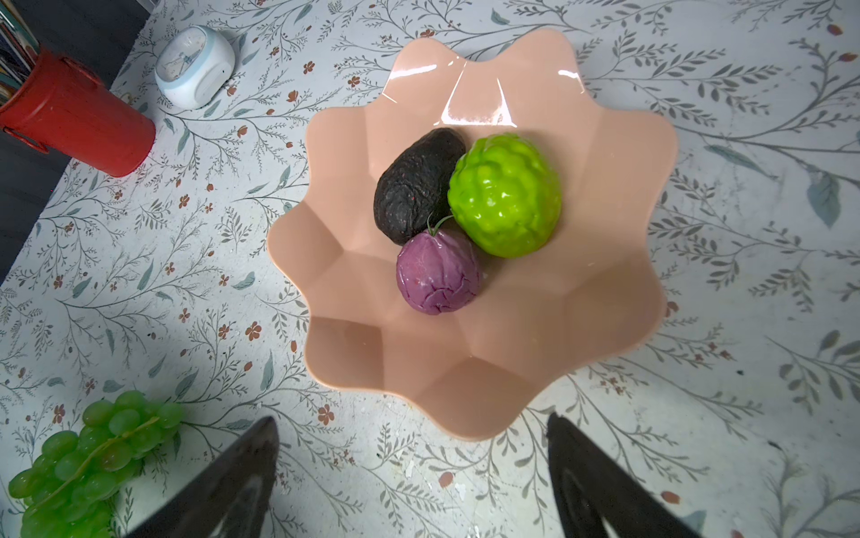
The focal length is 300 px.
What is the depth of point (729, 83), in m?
0.221
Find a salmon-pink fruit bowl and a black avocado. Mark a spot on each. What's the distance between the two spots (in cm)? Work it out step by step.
Salmon-pink fruit bowl: pixel (569, 305), depth ≈ 18.3 cm
Black avocado: pixel (410, 198), depth ≈ 20.8 cm
Difference across the image ≈ 11.7 cm
Depth difference = 20.8 - 18.3 = 2.5 cm
Total distance = √(difference across the image² + depth difference²) = √(11.7² + 2.5²) = 12.0 cm
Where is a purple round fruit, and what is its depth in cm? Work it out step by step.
Pixel: (437, 260)
Edges: (429, 230), (446, 312)
Size in the image = √((446 - 429)² + (312 - 230)²) = 84 px
Physical size ≈ 5.2 cm
Depth = focal length × physical size / size in the image = 300 × 5.2 / 84 = 18.6 cm
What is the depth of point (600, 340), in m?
0.153
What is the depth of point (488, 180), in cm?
16.9
